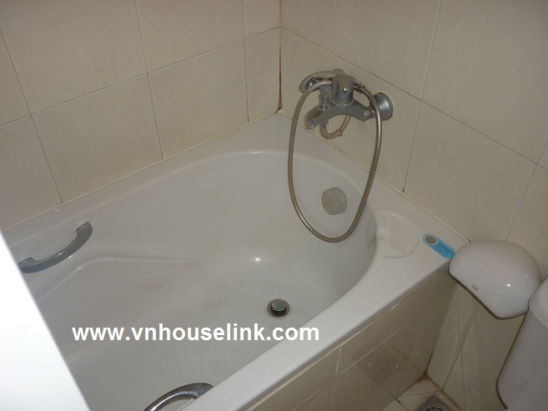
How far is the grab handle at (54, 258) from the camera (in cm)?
132.9
